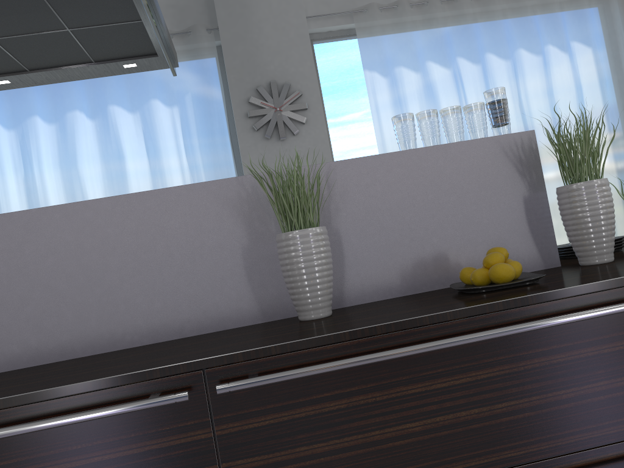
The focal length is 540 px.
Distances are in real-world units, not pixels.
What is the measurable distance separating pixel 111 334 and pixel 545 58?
4.74 metres

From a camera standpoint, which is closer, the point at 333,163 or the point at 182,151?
the point at 333,163

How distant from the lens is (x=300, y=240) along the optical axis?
1444mm

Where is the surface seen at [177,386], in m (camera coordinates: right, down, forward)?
(-0.28, 0.32, 1.12)

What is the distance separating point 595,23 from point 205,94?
3654 mm

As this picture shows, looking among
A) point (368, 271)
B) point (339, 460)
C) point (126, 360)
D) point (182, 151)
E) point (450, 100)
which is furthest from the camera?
point (450, 100)

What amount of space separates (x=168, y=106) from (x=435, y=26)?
96.3 inches

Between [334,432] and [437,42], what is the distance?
4.36 meters

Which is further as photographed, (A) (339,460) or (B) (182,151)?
(B) (182,151)

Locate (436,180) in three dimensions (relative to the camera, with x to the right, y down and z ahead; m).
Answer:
(0.39, -0.17, 1.70)

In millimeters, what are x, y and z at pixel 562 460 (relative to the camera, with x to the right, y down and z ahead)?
(557, 504, 1200)

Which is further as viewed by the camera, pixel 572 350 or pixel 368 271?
pixel 368 271

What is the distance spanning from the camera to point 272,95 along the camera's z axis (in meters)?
4.51

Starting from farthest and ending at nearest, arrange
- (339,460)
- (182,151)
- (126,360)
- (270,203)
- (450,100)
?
(450,100), (182,151), (270,203), (126,360), (339,460)

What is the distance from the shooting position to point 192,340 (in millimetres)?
1473

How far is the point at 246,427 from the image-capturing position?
1.13m

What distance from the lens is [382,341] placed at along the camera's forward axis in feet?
3.85

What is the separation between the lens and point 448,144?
1.71 metres

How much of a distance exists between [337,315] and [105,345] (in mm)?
683

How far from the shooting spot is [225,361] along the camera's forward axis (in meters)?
1.13

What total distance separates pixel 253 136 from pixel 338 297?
312 cm

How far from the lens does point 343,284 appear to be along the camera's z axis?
1647 mm

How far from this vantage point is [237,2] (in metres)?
4.58
